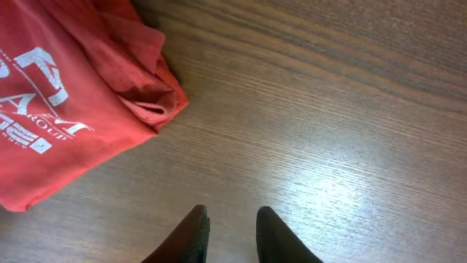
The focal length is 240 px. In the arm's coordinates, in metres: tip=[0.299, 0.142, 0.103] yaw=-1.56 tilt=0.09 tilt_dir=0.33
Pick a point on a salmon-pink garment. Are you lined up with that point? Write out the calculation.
Salmon-pink garment: at (91, 93)
Spot straight below the gripper: (235, 126)
Offset right in the picture ~ -0.104 m
Offset up in the picture ~ 0.032 m
Picture right, in the arm's axes = (cos(yaw), sin(yaw)) = (cos(-1.56), sin(-1.56)) = (0.011, -1.000)
Picture up, in the arm's axes = (-sin(yaw), cos(yaw)) = (1.000, 0.011)
Move = offset right * picture right + offset up * picture up = -0.104 * (0.011, -1.000) + 0.032 * (1.000, 0.011) = (0.031, 0.104) m
New position = tip + move = (0.299, 0.142) + (0.031, 0.104) = (0.330, 0.246) m
Distance to move = sqrt(0.031**2 + 0.104**2) = 0.109 m
Lined up (within 0.02 m)? 0.109 >= 0.02, so no
